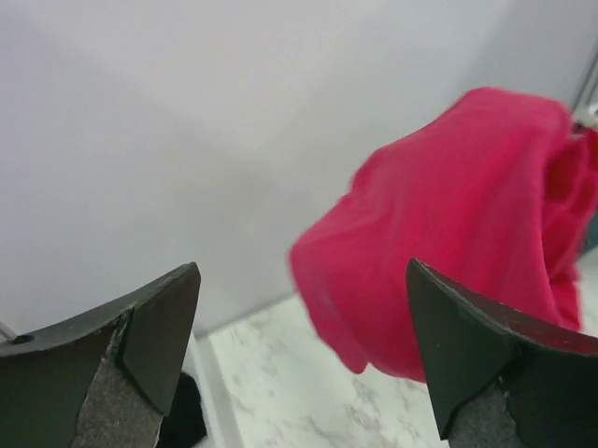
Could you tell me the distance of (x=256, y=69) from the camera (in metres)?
0.470

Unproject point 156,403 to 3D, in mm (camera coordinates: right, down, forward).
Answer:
(-44, 53, 107)

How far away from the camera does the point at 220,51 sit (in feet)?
1.439

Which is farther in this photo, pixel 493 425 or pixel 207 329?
pixel 207 329

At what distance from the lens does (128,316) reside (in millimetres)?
91

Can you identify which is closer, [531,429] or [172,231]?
[531,429]

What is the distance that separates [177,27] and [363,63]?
0.860 ft

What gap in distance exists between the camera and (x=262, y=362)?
0.693 meters

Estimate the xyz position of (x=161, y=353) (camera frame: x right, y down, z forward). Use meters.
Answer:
(-0.043, 0.039, 0.110)

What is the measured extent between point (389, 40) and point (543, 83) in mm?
430

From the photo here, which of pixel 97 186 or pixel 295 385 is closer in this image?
pixel 97 186

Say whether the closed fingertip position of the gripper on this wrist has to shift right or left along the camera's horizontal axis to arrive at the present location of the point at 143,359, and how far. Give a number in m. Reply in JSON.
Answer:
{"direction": "left", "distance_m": 0.042}

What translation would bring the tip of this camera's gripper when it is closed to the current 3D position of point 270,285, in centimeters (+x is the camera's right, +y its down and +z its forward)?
(-6.7, 10.3, 59.9)

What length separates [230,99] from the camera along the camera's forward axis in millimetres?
477

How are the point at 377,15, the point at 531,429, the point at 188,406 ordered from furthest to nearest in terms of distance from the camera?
the point at 188,406, the point at 377,15, the point at 531,429

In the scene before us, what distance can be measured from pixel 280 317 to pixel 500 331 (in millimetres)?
706

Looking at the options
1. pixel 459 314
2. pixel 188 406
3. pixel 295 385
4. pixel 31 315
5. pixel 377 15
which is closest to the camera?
pixel 459 314

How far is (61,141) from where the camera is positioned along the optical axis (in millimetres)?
417

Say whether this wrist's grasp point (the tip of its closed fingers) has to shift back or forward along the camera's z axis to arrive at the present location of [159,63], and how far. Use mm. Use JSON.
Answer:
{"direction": "forward", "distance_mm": 267}

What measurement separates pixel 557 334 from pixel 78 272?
1.941 ft

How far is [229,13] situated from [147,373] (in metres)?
0.432

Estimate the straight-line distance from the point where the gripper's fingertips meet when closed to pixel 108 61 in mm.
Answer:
378

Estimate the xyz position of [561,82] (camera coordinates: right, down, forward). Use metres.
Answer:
(0.547, -0.305, 0.772)

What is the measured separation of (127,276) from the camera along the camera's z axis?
57.4 centimetres

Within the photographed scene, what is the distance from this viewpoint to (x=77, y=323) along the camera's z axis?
87 millimetres

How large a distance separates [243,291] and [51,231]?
1.141 ft

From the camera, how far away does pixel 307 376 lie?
66.6cm
